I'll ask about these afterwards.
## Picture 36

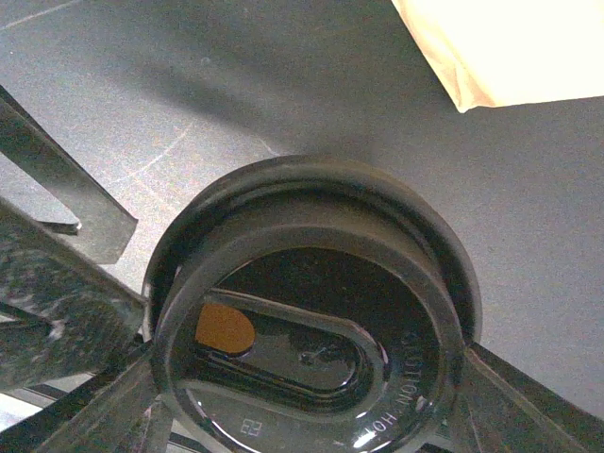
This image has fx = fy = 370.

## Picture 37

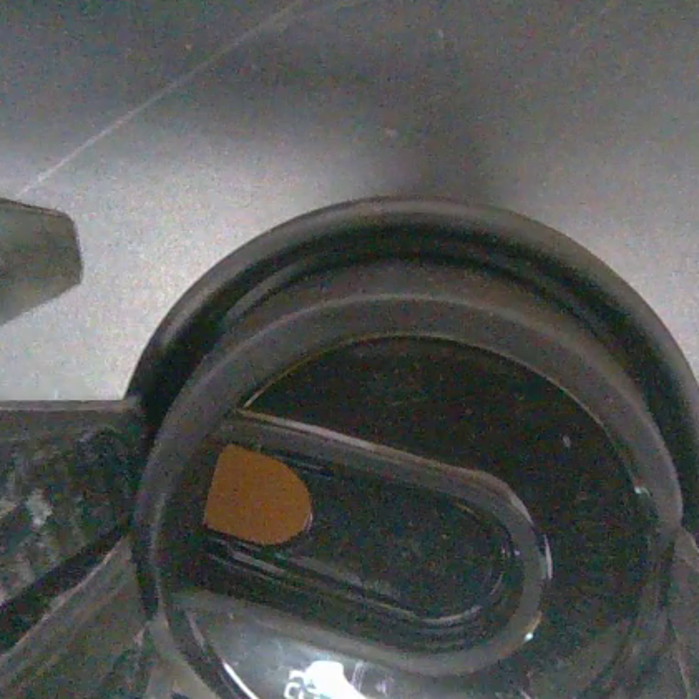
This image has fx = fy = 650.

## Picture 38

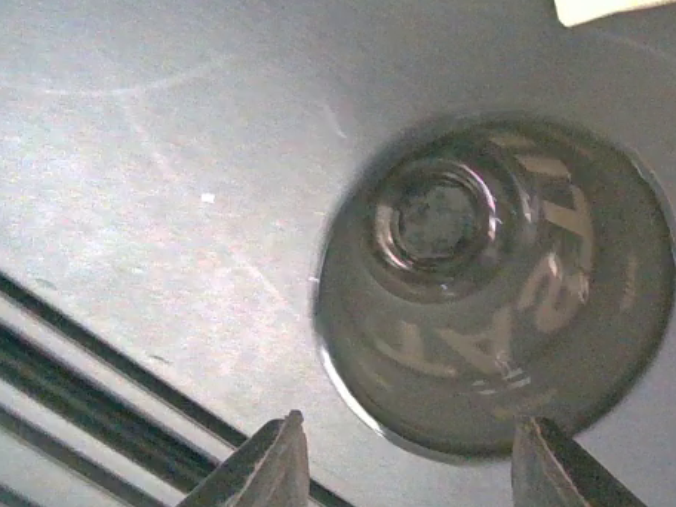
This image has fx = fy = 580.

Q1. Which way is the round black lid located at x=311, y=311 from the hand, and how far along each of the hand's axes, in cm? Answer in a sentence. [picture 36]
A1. The arm brings its fingertips to the round black lid located at x=311, y=311 by translating the gripper 0.0 centimetres right, 1.9 centimetres up and 0.5 centimetres back.

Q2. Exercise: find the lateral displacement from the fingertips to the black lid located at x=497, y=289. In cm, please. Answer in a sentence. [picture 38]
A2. The side-to-side move that centers the gripper on the black lid located at x=497, y=289 is 3.5 centimetres right.

